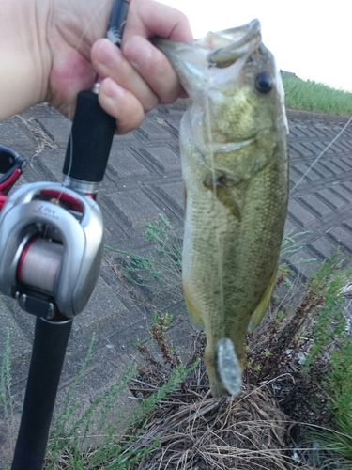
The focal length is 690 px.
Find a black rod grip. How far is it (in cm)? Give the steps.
Location: (89, 140)
Edges: (84, 180), (94, 93)
Apparent span = sqrt((94 - 84)**2 + (180 - 93)**2) = 88 px
Physical span ~ 5.5 cm
Distance from the camera = focal length * physical span / apparent span = 690 * 5.5 / 88 = 43.1 cm
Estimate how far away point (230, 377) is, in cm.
46.7
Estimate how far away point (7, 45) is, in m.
0.505
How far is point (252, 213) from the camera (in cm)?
46.7
